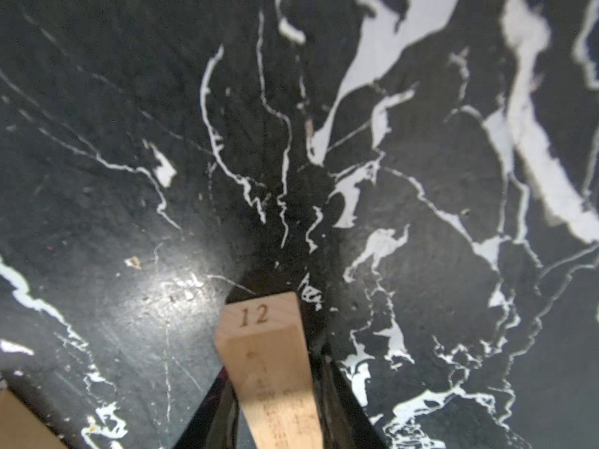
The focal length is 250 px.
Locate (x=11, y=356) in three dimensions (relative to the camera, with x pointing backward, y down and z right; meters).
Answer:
(-0.082, 0.044, -0.104)

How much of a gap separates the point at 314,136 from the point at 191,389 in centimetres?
9.9

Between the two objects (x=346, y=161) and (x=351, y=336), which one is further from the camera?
(x=351, y=336)

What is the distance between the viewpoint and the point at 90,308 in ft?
0.25

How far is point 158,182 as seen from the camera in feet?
0.21

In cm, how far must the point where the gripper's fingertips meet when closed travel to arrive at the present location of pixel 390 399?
4.9

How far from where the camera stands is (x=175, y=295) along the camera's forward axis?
0.08m

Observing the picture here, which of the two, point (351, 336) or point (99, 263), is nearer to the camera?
point (99, 263)

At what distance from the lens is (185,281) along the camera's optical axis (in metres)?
0.08

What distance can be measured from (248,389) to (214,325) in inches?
0.86

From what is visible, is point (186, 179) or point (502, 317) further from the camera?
point (502, 317)

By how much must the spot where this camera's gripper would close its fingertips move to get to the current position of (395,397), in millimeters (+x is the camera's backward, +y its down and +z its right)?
(-13, 16, 46)

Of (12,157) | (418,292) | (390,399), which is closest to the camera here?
(12,157)

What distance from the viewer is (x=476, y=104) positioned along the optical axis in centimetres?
6.5

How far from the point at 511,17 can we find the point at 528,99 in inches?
0.71

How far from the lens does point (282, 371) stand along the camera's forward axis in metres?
0.07

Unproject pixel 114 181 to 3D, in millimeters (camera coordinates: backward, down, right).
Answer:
(-63, -11, -49)

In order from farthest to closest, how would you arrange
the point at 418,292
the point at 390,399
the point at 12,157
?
the point at 390,399
the point at 418,292
the point at 12,157

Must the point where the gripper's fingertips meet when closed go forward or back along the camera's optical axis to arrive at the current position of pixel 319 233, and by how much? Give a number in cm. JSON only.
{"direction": "back", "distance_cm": 2.0}

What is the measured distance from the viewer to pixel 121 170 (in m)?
0.06

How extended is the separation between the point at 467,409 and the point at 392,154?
114mm

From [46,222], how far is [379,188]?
0.307 ft

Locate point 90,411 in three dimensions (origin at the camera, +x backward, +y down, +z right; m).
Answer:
(-0.096, 0.072, -0.086)

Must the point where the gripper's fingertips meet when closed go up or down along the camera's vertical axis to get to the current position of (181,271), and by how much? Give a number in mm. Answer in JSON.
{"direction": "up", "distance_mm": 38}

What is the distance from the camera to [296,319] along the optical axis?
0.230ft

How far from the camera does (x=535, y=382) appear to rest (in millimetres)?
110

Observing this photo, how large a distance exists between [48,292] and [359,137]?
0.340ft
